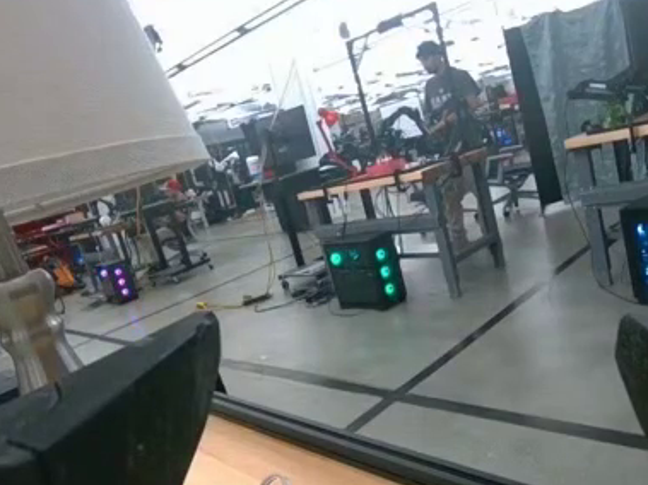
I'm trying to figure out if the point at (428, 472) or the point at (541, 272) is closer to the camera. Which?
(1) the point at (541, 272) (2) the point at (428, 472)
2
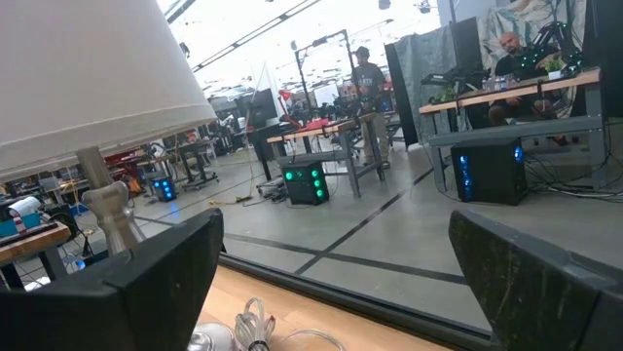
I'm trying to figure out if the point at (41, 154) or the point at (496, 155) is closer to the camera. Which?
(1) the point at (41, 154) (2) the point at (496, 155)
1
